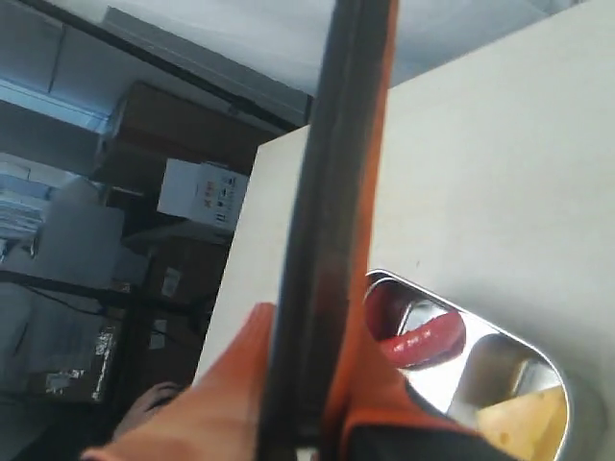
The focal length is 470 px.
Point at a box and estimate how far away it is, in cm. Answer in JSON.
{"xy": [204, 192], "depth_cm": 163.6}
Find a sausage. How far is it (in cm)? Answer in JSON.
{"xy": [436, 336], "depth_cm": 40.2}
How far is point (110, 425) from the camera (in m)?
0.975
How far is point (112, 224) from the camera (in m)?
1.981
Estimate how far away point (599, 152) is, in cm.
35.7
